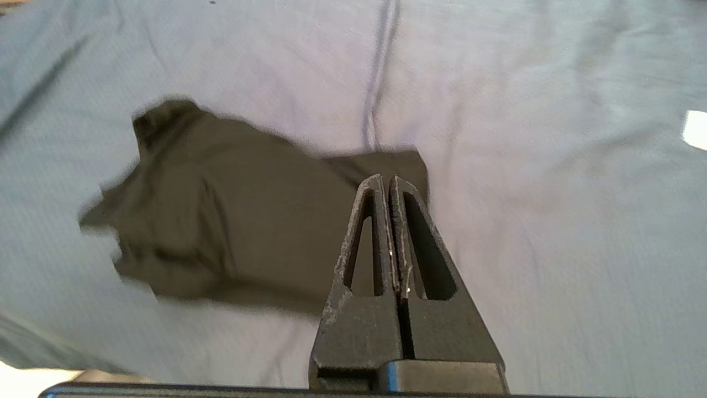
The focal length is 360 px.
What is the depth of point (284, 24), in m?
0.572
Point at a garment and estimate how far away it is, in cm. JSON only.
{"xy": [227, 210], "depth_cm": 36.5}
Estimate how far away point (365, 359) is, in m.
0.072
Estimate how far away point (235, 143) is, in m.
0.415
